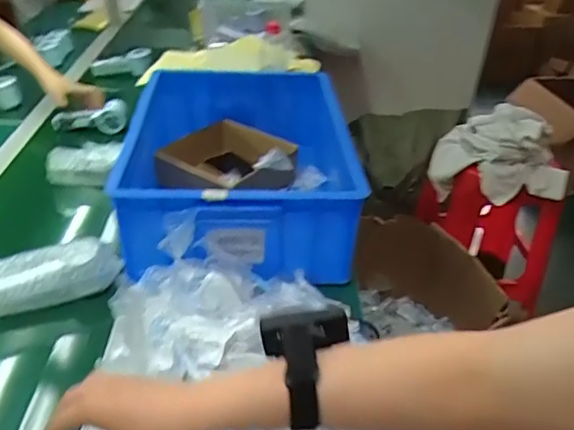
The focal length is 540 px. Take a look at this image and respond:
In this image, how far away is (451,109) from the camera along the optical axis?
88.87 inches

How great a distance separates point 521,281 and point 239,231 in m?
1.243

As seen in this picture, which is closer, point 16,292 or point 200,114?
point 16,292

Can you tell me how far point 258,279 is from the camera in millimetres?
771

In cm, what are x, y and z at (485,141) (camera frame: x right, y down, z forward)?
(54.2, -20.0, 149.2)

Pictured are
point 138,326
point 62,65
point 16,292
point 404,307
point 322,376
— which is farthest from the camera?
point 404,307

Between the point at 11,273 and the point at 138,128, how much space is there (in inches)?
11.02

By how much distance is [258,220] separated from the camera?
72.1 centimetres

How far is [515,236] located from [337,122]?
4.526 feet

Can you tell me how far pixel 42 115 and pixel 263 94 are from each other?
0.536 m

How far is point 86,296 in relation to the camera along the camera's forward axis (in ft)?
2.479

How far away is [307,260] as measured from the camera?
809 mm

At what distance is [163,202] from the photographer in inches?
27.38

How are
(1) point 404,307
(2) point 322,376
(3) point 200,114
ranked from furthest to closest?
(1) point 404,307, (3) point 200,114, (2) point 322,376

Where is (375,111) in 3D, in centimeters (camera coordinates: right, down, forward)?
(35.8, -41.9, 218.7)

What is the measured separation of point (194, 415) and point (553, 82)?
248.3 centimetres

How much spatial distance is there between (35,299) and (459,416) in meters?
0.570

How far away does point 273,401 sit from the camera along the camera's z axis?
0.390 meters

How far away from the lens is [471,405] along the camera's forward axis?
35.5 centimetres

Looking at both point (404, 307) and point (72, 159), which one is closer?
point (72, 159)

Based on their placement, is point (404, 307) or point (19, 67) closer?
point (19, 67)

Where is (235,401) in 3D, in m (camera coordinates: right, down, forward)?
(-0.037, 0.134, 0.390)

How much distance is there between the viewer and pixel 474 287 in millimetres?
1618
